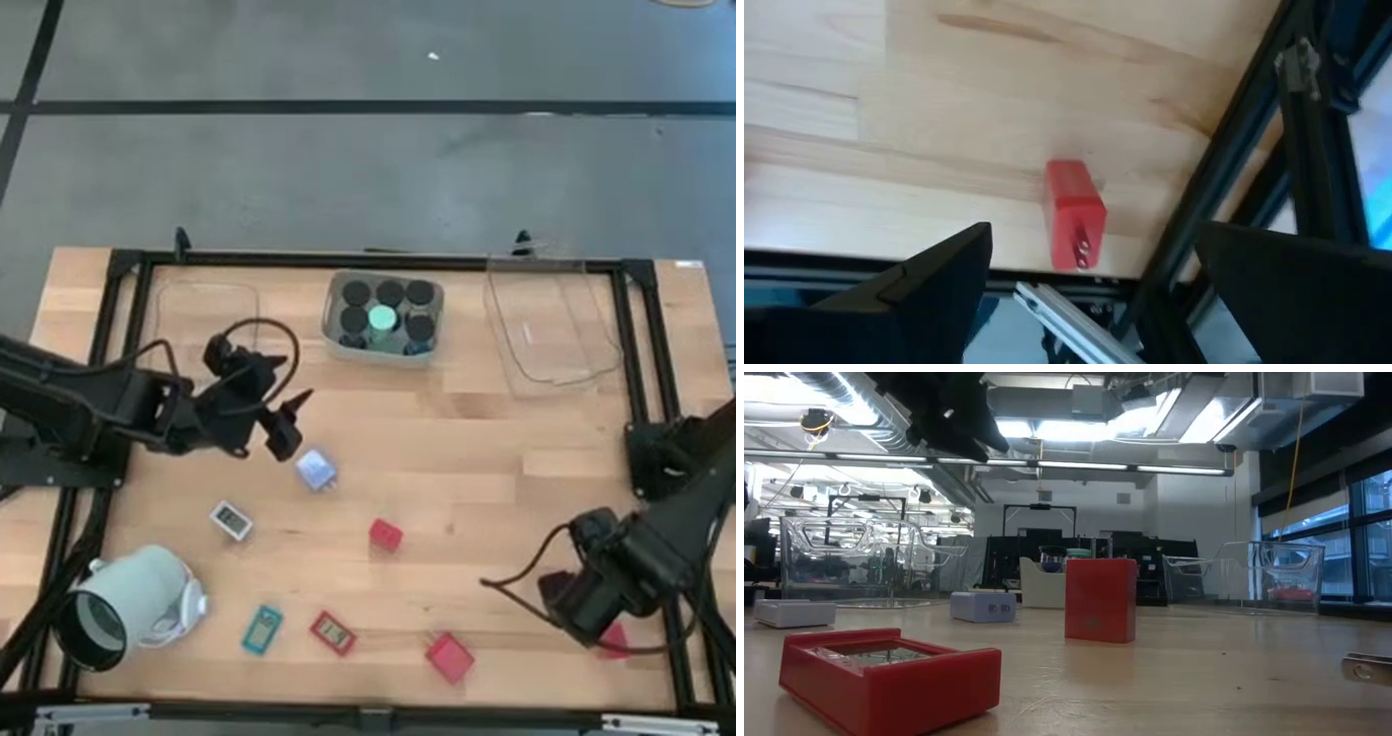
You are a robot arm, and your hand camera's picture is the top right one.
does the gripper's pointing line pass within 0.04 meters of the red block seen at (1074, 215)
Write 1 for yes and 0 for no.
1
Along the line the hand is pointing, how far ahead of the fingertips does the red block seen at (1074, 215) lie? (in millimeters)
66 millimeters.
